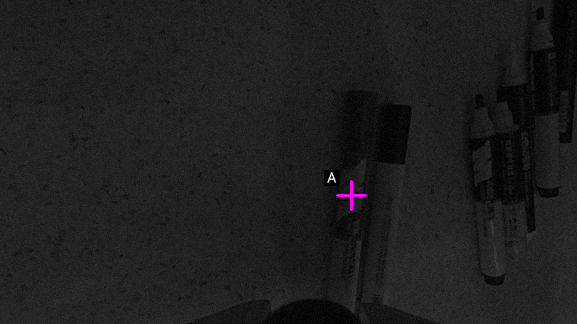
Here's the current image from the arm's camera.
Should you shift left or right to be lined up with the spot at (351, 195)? right
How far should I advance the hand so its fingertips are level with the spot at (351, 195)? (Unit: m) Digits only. 0.099
